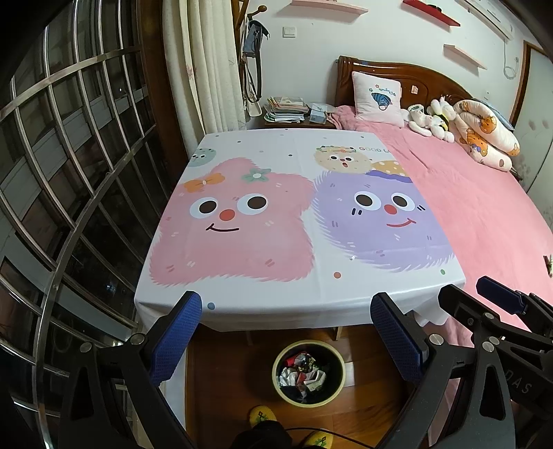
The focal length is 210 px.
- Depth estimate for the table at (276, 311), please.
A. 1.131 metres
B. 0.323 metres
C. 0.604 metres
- B. 0.323 metres
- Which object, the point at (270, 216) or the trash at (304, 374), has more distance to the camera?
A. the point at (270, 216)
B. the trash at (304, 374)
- B. the trash at (304, 374)
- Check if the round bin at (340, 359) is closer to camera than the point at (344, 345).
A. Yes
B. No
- A. Yes
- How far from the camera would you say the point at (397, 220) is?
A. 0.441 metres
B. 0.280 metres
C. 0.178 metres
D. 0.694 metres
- A. 0.441 metres
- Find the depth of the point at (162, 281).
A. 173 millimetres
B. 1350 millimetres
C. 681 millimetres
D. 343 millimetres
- D. 343 millimetres
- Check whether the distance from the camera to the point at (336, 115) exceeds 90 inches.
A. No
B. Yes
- A. No
